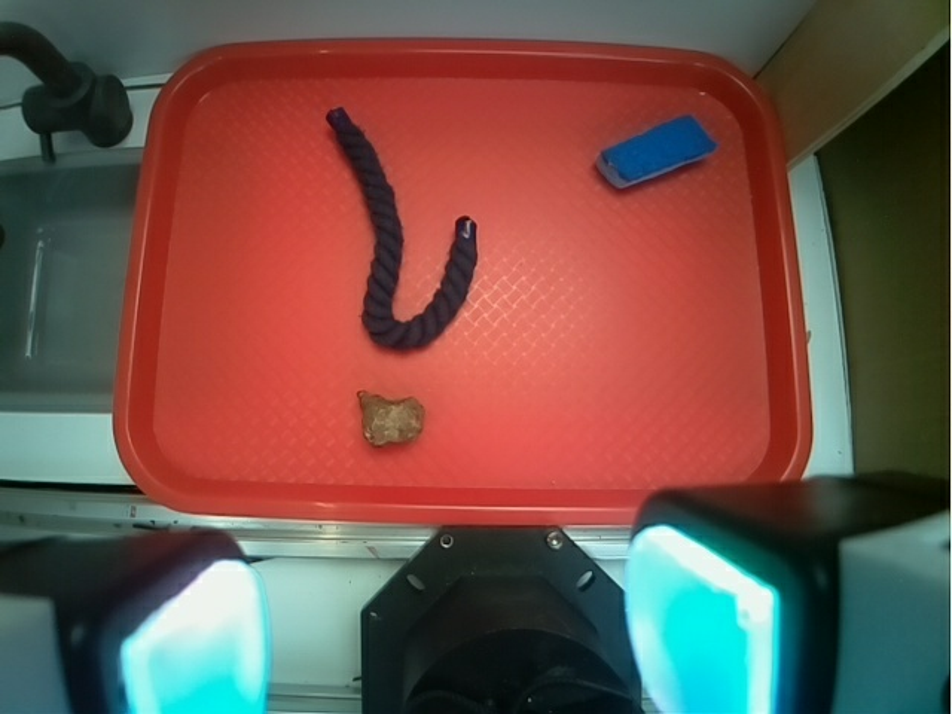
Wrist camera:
The width of the brown rock is 3 cm.
To grasp the sponge, the gripper must open about 3 cm.
